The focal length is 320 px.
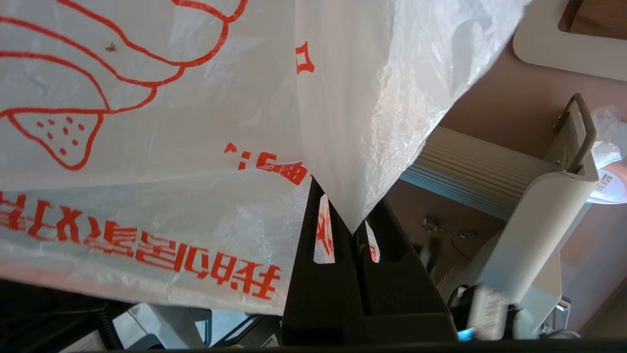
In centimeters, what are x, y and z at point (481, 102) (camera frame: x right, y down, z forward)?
(36.2, -16.5, 68.2)

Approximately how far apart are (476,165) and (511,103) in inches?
5.75

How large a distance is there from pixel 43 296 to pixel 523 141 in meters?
0.946

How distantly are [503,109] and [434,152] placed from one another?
165 mm

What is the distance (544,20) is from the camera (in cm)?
57.3

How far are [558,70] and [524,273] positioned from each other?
0.409m

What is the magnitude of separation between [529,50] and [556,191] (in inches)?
14.12

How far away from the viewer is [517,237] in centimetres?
41.7

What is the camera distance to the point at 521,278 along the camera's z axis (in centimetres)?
42.8

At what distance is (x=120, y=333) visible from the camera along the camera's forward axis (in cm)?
51.3

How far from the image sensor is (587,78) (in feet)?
1.875

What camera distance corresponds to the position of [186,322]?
0.642 m

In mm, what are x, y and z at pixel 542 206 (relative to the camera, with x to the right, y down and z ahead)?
(285, 33, 392)

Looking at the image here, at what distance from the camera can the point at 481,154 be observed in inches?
26.01

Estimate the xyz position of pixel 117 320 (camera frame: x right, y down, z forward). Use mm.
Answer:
(-314, 227, 506)

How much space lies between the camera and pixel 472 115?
2.309 ft

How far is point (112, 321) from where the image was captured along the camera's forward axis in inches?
19.57
